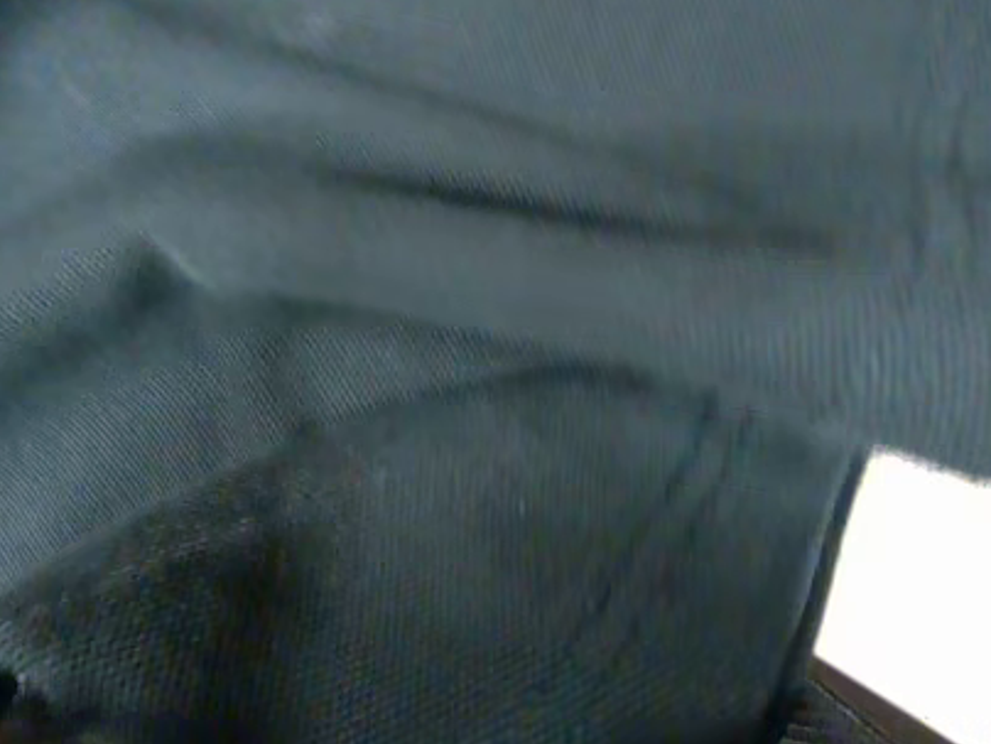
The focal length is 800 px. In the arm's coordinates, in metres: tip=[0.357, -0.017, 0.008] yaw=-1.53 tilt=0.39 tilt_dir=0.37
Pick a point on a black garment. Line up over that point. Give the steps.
Black garment: at (462, 249)
Where the gripper would land: (460, 616)
Error right in the picture ≈ 0.001 m
Error up in the picture ≈ 0.050 m
Picture right, in the arm's axes = (cos(yaw), sin(yaw)) = (cos(-1.53), sin(-1.53)) = (0.041, -0.999)
Picture up, in the arm's axes = (-sin(yaw), cos(yaw)) = (0.999, 0.041)
Move = error right * picture right + error up * picture up = 0.001 * (0.041, -0.999) + 0.050 * (0.999, 0.041) = (0.050, 0.001) m
Goal = tip + move = (0.357, -0.017) + (0.050, 0.001) = (0.407, -0.016) m
Length of the move = sqrt(0.050^2 + 0.001^2) = 0.050 m
Lined up already (within 0.02 m)? 0.050 >= 0.02, so no
